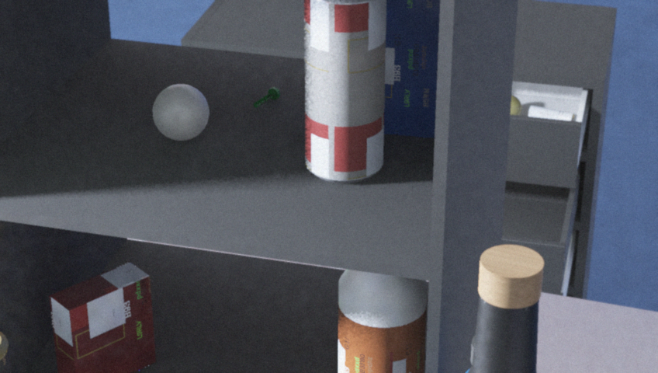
- Grasp planning: width of the ball at (181, 112) in cm? Reply in plain English.
- The ball at (181, 112) measures 3.8 centimeters across.
- What distance is there between the ball at (181, 112) and the box at (105, 323) in cm? Reply in plain English.
- The actual distance between the ball at (181, 112) and the box at (105, 323) is close to 17.8 centimeters.
- What's the depth to the bolt at (271, 95) in cm? Reply in plain English.
- The bolt at (271, 95) sits 105.1 centimeters from the camera.
